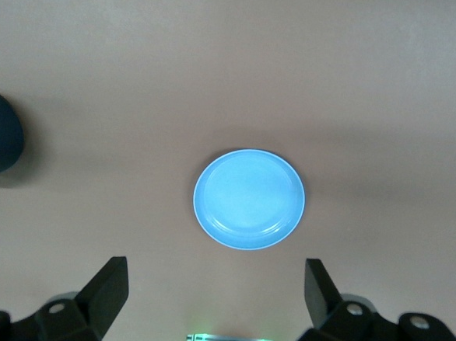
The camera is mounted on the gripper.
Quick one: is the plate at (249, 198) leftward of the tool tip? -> Nope
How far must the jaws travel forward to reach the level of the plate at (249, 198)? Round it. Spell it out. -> Fifteen inches
